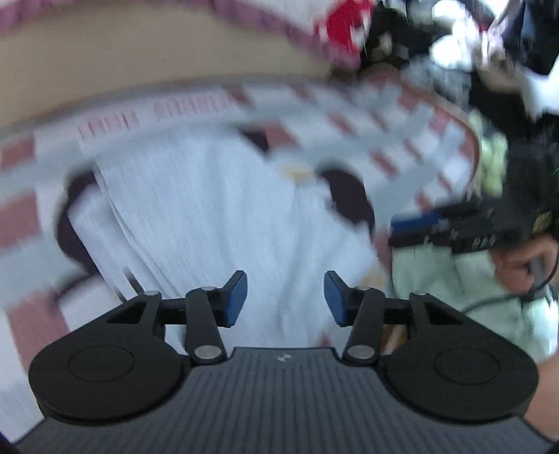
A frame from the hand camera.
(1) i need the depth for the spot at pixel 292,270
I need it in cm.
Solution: 26.2 cm
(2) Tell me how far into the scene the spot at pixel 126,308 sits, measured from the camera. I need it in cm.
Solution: 7.8 cm
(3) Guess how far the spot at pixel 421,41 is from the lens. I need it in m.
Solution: 0.599 m
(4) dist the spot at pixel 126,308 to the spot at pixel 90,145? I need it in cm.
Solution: 30.2 cm
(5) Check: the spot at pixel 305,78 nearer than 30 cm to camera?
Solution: nope
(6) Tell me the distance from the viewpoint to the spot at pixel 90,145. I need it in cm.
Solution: 26.3 cm
